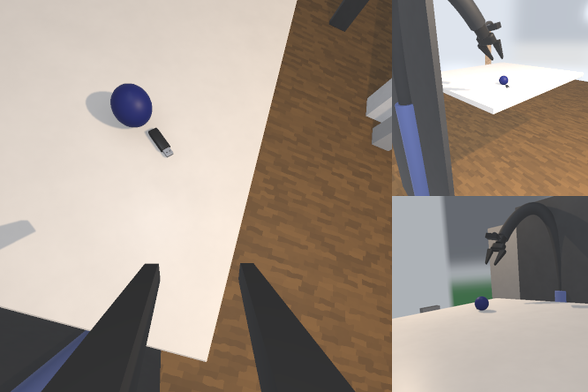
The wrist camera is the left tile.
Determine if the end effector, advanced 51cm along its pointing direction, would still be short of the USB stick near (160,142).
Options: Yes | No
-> No
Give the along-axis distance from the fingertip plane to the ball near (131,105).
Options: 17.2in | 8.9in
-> 8.9in
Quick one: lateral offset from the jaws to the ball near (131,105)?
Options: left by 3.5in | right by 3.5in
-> left by 3.5in
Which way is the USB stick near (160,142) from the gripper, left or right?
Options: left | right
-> left
